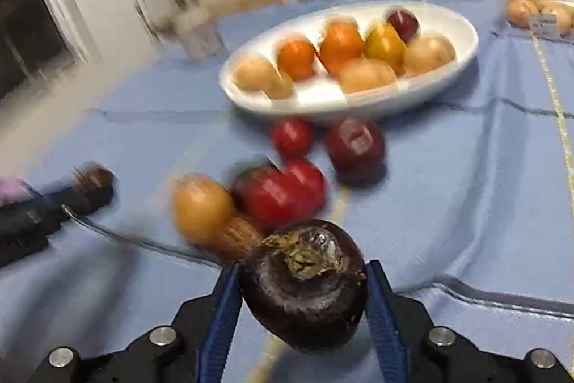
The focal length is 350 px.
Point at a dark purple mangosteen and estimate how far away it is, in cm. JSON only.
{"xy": [306, 287], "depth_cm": 10.3}
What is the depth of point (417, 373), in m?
0.06
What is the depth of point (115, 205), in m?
0.30
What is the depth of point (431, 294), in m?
0.15
